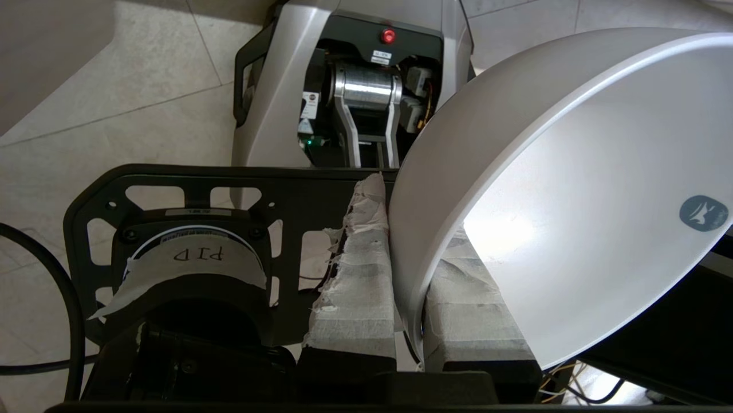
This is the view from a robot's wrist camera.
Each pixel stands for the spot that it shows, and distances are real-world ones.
Q: From the spot at (62, 47), how far is the spot at (263, 195)? Tell me briefly.
A: Around 51.4 cm.
Q: How far away does the spot at (220, 178) sit from the point where this was shot? Tell me briefly.
A: Its depth is about 25.1 cm.
Q: Given the spot at (228, 164) and the spot at (263, 195), return the one farther from the camera. Tell me briefly.
A: The spot at (228, 164), it's more distant.
Q: Camera distance of the spot at (158, 304)? Tell me briefly.
A: Maybe 17.2 cm.
Q: How far back from the lens is the spot at (320, 77)? Tell me briefly.
A: Approximately 81.0 cm.
Q: How far off is the spot at (62, 47) from whoever took this picture? Tell me briefly.
A: About 53.9 cm.
Q: the depth at the spot at (43, 73)? Tell me briefly.
A: That's 48.7 cm.
